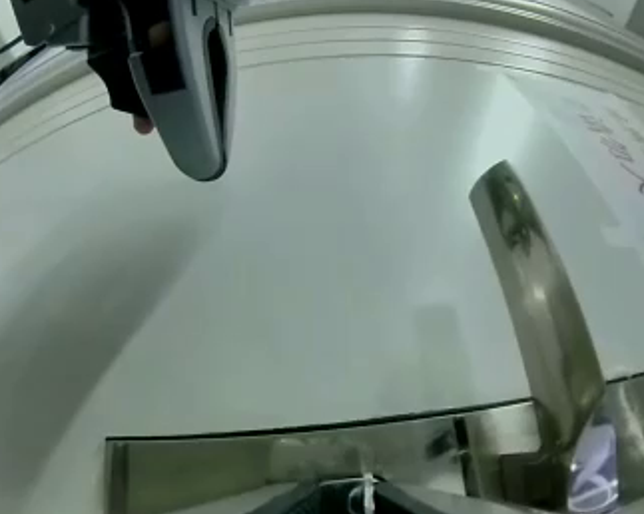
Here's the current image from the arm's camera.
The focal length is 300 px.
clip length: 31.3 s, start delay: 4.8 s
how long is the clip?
the clip is 31.3 s long.

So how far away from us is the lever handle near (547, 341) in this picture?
About 3.1 inches.

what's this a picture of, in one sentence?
it's a close-up of a pale door with a shiny metal lever and plate, with a grey and black device reaching in from the top left.

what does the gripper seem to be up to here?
it looks like it's being used to open a door by its handle.

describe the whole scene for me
a pale, glossy door fills most of the view, with a shiny metal lever on the right and a long metal plate along the bottom. a grey and black device pokes in from the upper left, and a soft shadow falls across the left side. at the right edge there's a white sheet with some pinkish writing on it.

